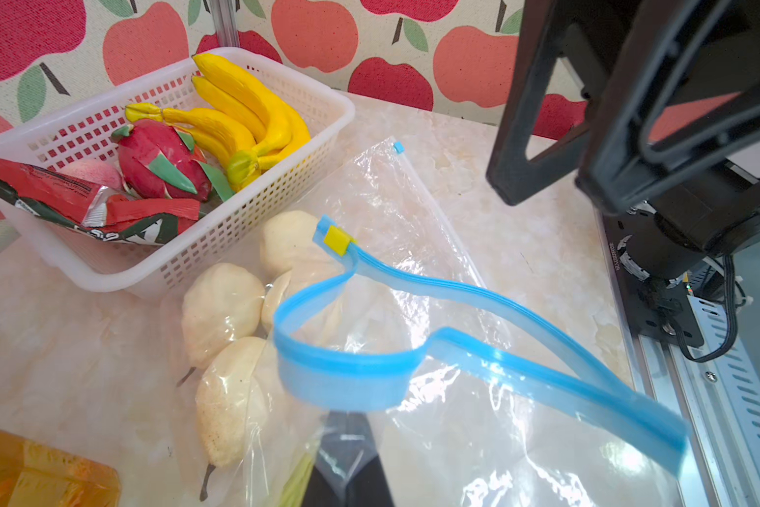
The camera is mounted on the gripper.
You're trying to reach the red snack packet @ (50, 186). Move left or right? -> Confirmed: left.
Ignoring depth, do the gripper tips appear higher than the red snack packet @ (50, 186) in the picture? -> No.
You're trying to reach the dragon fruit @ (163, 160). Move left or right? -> Confirmed: left.
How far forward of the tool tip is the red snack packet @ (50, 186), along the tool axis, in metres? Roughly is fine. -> That'd be 0.18 m.
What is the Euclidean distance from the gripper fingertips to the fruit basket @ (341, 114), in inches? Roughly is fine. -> Close to 16 in.
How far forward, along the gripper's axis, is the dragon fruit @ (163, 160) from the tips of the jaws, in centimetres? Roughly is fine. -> Approximately 30 cm.
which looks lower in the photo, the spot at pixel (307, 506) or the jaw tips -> The spot at pixel (307, 506) is lower in the photo.
